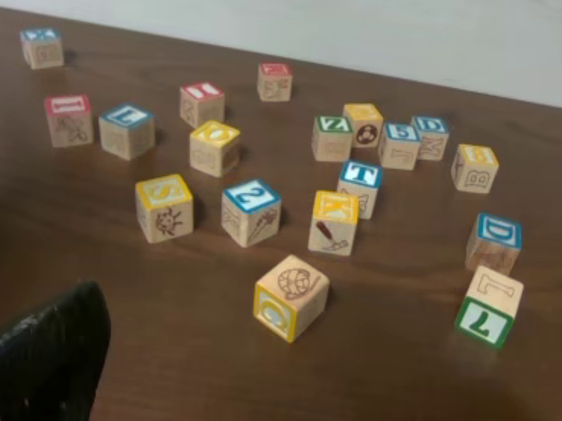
Q: If the image were rotated by 180 degrees, would the pale block located at <251, 199> lie to the right or left of the green block located at <483, 321>?
A: Right.
Q: If the robot visits the green block located at <483, 321> first and then the pale block located at <251, 199>, which way does it travel between them, left or right?
A: Left.
Q: If the photo were a map with north at the top, would the pale block located at <251, 199> be north of the green block located at <483, 321>?
A: Yes.
